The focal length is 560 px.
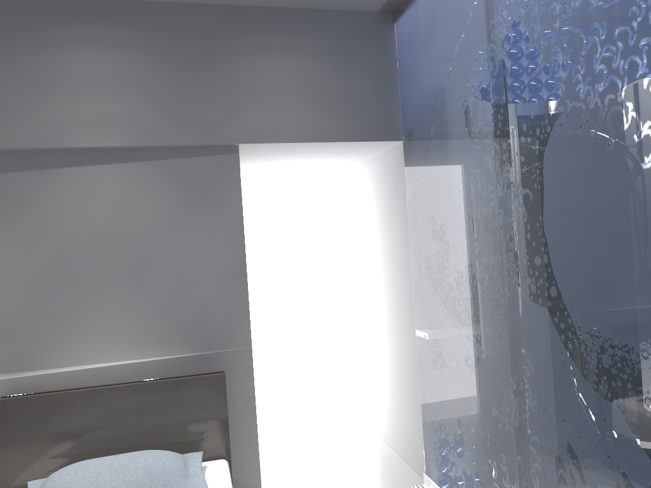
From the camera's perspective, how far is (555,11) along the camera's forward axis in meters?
1.83

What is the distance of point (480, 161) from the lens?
2404mm

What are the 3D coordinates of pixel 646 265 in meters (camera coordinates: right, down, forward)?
(0.87, 0.06, 1.53)

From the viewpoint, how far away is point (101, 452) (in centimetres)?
265

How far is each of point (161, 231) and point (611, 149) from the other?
84.9 inches

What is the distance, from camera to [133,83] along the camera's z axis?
9.49ft

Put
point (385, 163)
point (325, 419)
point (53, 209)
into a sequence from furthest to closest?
1. point (325, 419)
2. point (385, 163)
3. point (53, 209)

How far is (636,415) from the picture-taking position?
1.60 meters

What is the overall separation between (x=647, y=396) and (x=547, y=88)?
1016mm

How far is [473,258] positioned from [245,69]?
158cm

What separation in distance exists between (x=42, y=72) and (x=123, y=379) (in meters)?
1.57

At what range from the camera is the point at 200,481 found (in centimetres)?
234

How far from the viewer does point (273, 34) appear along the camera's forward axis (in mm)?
3088

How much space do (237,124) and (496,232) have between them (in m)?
1.49

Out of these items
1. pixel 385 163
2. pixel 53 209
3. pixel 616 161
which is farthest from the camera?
pixel 385 163

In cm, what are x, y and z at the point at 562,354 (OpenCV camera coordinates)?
(80, 37, 191)

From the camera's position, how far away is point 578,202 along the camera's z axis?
1.78 meters

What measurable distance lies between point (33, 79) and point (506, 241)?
236cm

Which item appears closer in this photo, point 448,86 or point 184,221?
point 448,86

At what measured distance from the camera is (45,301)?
9.25 ft

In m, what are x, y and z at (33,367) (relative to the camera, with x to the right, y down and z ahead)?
(-1.45, 0.61, 2.80)

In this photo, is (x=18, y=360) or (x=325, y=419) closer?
(x=18, y=360)

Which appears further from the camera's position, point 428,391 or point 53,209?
point 428,391
